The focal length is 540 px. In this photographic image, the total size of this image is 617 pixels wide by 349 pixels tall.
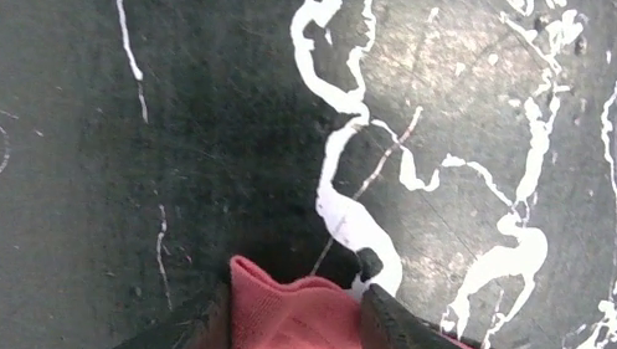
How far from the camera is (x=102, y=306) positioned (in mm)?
148

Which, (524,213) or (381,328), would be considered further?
(524,213)

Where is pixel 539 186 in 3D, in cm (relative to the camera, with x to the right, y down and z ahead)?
(6.1, 0.3, 14.1)

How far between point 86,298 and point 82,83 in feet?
0.194

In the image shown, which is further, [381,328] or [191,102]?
[191,102]

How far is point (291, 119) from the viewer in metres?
0.136

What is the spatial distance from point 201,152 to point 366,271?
0.180ft

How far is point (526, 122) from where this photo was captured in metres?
0.137

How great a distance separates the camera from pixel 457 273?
0.484 ft

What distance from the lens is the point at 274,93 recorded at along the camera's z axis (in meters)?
0.134

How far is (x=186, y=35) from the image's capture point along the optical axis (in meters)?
0.130

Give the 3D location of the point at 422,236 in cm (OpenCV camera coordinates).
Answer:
(3.1, 1.7, 14.4)

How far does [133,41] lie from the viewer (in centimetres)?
13.0

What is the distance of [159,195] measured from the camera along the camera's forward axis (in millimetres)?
140

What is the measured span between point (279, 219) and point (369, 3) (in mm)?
57

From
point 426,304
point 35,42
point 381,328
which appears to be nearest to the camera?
point 381,328

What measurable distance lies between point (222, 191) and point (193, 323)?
1.71 inches

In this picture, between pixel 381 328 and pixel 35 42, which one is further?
pixel 35 42

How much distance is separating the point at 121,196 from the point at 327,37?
6.6cm

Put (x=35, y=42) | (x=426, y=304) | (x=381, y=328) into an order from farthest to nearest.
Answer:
(x=426, y=304)
(x=35, y=42)
(x=381, y=328)

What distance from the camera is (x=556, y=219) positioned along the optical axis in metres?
0.144

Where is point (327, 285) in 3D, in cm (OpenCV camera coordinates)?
(0.5, 3.1, 14.6)
